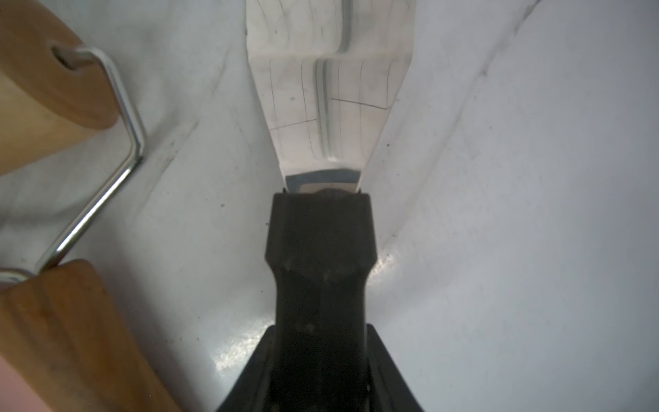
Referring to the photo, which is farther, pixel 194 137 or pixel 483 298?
pixel 483 298

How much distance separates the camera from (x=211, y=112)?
0.303ft

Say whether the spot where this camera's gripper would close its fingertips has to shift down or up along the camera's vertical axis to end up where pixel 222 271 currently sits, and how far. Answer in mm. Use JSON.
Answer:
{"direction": "up", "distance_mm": 23}

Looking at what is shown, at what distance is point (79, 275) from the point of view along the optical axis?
0.085 m

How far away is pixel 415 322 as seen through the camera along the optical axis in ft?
0.372

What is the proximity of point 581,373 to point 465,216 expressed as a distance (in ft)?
0.361

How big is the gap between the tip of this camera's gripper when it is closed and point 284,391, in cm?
3.2

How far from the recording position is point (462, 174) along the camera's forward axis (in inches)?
4.09

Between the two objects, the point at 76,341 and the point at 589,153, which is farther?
the point at 589,153

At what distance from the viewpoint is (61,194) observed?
9.3 centimetres

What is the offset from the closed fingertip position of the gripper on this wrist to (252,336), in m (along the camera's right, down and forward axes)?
(-0.033, 0.006, 0.013)

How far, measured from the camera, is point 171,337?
105 millimetres

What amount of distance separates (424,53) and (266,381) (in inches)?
4.91

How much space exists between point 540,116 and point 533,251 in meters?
0.059

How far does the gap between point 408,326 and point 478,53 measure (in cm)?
11.9

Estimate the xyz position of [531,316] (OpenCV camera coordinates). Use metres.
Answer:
(0.107, 0.053, 0.117)

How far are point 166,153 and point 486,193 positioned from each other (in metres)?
0.140

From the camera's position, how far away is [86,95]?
0.235ft

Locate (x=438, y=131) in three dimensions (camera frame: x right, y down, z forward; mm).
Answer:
(51, -30, 101)

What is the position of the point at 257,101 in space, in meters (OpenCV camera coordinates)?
(-0.026, -0.039, 0.093)

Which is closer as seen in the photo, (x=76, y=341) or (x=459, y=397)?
(x=76, y=341)

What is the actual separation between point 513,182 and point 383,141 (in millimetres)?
65

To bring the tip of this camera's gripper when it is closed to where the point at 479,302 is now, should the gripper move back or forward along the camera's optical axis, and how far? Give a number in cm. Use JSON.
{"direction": "forward", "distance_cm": 1.9}

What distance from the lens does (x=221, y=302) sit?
0.104 metres

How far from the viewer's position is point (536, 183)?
0.107 meters
